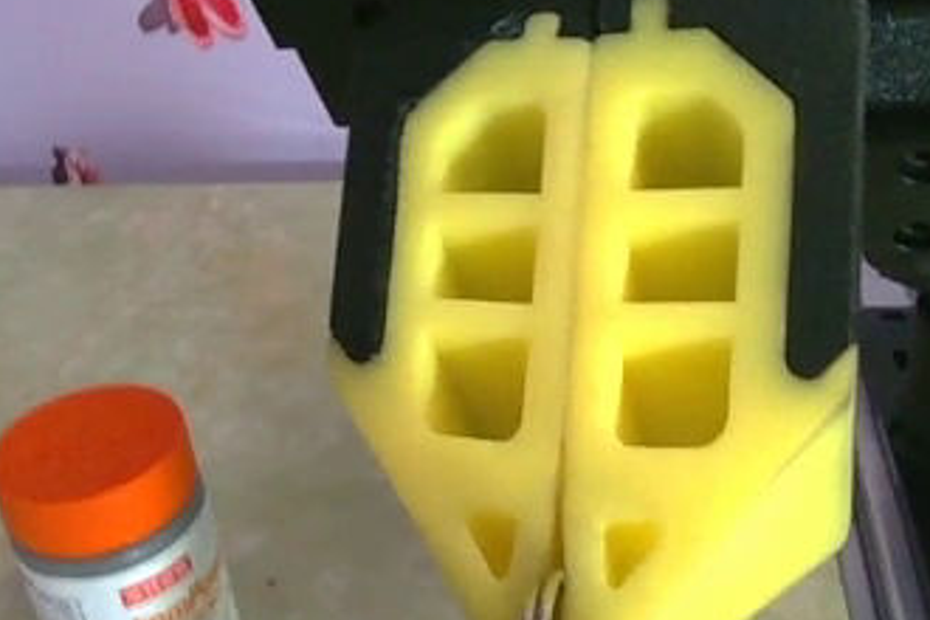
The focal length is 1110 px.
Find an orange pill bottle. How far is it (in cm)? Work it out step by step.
Position in the image: (125, 562)
Edge pixels: (26, 590), (214, 521)
Apparent size = sqrt((214 - 26)**2 + (590 - 521)**2) = 200 px
Real size ~ 5.0 cm
Distance = focal length * real size / apparent size = 1110 * 5.0 / 200 = 27.8 cm
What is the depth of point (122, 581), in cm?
28.5
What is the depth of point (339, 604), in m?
0.382
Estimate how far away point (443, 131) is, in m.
0.113
